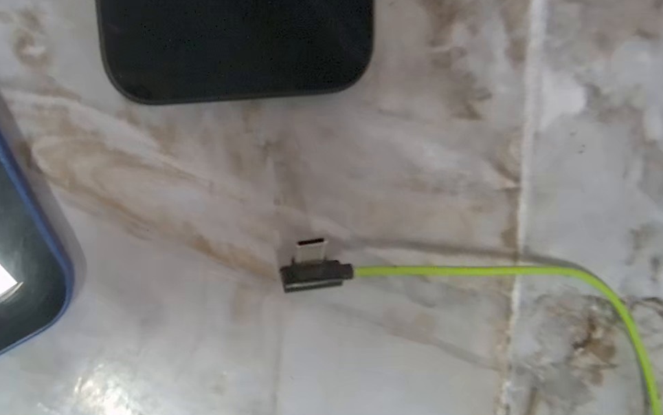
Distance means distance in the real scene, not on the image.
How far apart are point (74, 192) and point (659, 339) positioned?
20.8 cm

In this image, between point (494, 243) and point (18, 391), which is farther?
point (494, 243)

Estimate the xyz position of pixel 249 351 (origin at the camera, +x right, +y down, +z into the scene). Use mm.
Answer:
(-25, 40, 136)

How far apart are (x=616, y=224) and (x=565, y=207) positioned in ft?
0.072

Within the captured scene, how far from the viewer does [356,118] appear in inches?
5.40

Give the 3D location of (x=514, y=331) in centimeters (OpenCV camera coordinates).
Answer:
(5.8, 3.9, 17.3)

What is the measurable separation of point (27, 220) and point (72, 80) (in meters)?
0.035

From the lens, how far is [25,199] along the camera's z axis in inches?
3.86

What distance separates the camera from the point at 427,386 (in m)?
0.163

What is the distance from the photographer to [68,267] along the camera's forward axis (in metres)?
0.107

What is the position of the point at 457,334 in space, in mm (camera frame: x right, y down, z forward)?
(38, 39, 164)

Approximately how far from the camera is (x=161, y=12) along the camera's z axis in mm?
105

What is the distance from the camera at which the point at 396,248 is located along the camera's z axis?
150 millimetres

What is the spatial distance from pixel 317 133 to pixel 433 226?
4.7 centimetres

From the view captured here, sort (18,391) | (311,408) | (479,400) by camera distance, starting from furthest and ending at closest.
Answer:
(479,400), (311,408), (18,391)

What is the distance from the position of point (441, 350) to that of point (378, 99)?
79mm

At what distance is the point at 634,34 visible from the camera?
6.74 inches

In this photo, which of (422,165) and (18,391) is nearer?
(18,391)

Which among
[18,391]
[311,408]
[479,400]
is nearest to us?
[18,391]

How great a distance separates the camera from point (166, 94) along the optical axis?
110 millimetres

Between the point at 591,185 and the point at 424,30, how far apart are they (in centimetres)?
7.7

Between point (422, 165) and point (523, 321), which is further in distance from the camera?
point (523, 321)

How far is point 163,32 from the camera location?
4.20 inches
